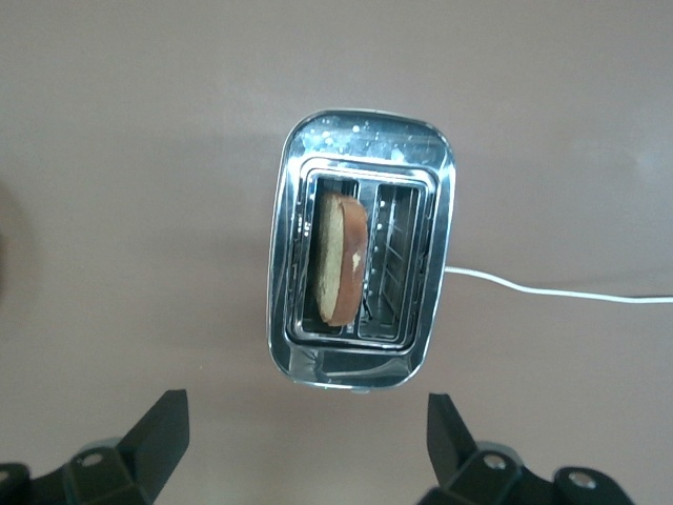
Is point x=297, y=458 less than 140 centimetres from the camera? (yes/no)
yes
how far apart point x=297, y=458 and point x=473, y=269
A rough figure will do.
37 centimetres
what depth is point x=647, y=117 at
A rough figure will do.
53 centimetres
